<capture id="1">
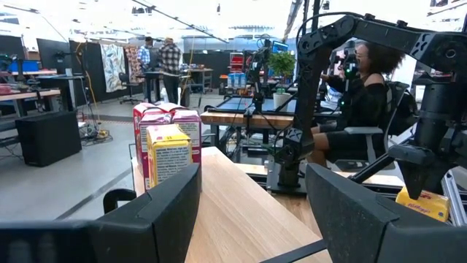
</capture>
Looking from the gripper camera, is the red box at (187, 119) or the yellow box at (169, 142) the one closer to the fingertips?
yellow box
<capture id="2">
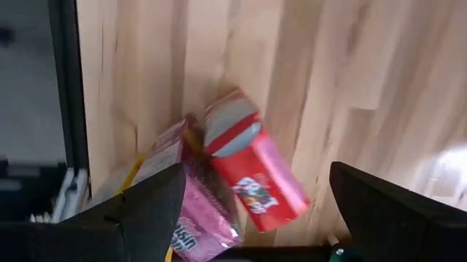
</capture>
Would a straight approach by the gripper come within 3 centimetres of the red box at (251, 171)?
yes
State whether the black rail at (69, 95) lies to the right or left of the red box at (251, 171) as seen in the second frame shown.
left
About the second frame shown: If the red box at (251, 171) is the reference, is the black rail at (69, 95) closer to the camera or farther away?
farther
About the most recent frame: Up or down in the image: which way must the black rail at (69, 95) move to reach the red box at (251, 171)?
down
